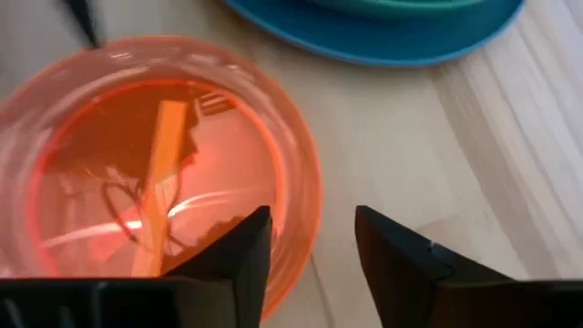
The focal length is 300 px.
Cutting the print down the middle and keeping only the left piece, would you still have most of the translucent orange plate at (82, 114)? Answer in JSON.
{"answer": "yes"}
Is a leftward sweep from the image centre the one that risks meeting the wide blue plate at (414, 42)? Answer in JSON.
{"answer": "no"}
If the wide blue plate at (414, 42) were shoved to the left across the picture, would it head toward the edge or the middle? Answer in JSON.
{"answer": "the middle"}
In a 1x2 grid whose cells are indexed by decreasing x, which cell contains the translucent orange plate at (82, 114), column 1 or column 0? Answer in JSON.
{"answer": "column 1"}
